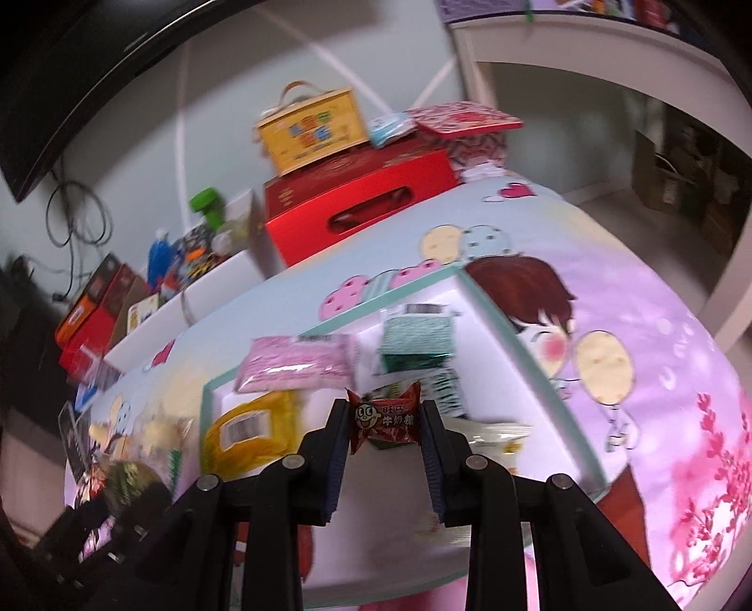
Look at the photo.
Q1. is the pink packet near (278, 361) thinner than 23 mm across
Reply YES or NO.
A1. NO

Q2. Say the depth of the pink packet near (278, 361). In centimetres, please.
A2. 22.6 cm

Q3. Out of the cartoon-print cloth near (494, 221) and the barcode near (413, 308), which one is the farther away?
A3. The cartoon-print cloth

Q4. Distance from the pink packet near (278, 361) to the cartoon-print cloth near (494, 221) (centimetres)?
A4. 28.3 cm

